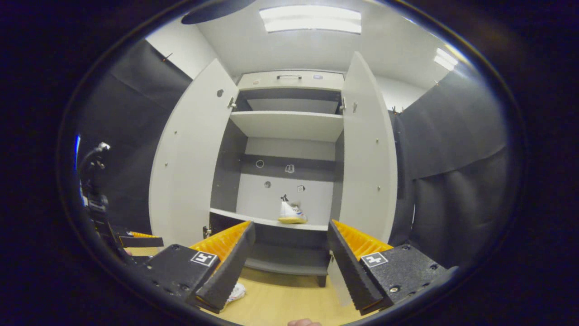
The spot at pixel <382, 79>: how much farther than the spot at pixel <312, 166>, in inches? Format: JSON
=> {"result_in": 20.3}
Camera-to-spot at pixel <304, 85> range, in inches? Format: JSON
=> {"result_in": 20.9}
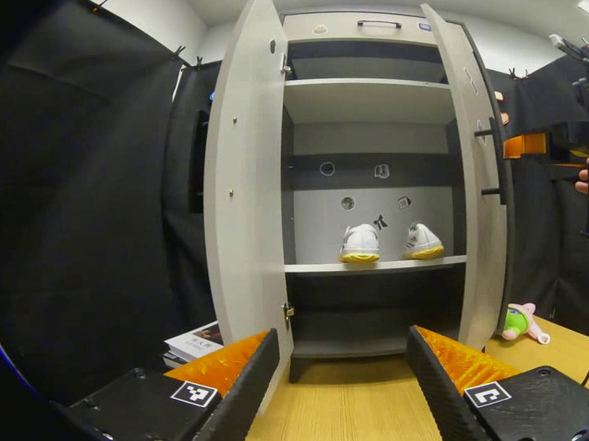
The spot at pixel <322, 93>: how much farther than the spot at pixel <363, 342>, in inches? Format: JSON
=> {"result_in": 3.0}
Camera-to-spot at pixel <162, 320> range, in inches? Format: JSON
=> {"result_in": 34.3}
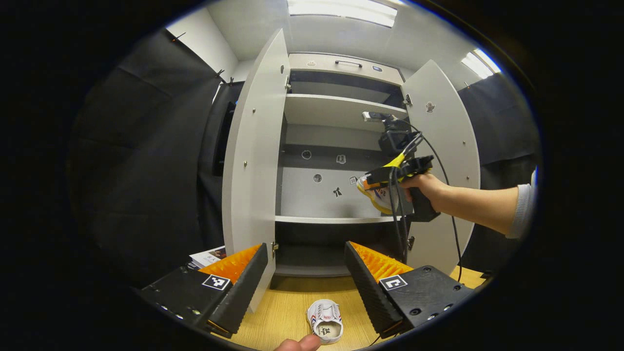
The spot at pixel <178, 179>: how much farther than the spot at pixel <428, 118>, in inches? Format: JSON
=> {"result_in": 10.3}
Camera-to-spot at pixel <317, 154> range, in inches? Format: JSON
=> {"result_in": 27.9}
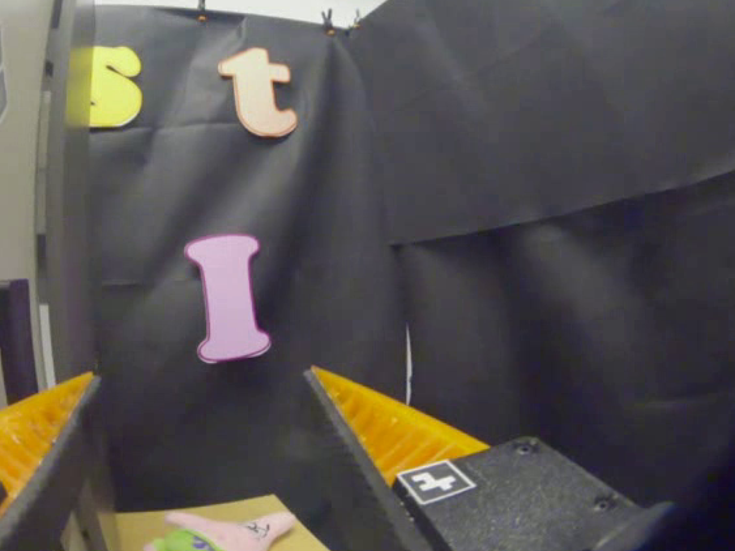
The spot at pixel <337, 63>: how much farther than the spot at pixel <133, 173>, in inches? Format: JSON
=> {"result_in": 11.6}
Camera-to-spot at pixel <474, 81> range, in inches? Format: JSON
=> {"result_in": 32.0}
